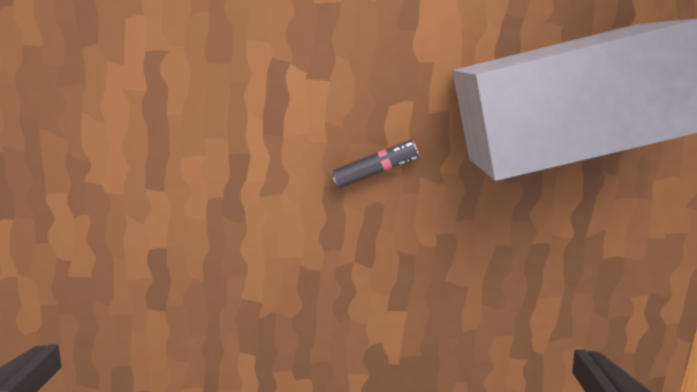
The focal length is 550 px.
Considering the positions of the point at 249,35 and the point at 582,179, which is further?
the point at 582,179

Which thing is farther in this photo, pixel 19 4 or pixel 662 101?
pixel 19 4

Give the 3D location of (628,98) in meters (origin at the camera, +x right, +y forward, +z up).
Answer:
(0.118, 0.233, 0.041)

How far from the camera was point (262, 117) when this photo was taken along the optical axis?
0.926 ft

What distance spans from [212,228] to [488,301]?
158mm

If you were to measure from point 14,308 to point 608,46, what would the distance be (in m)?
0.330

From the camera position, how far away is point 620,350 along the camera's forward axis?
1.049 ft

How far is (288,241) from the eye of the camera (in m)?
0.300

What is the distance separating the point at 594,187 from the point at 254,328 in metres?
0.202

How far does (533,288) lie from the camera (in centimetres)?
30.9

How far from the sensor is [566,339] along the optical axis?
0.318 meters

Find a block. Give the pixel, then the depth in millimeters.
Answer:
(584, 97), 233 millimeters

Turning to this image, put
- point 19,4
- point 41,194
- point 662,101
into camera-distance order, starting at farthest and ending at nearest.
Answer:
point 41,194
point 19,4
point 662,101

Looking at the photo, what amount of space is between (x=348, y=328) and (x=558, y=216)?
0.131 meters

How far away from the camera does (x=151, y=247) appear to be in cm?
29.9

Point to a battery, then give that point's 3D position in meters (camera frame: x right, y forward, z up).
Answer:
(376, 164), at (0.014, 0.279, 0.016)

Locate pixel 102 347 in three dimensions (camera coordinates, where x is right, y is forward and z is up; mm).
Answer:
(-142, 314, -87)

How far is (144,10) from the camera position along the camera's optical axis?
26.8 cm

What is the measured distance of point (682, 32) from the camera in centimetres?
22.7
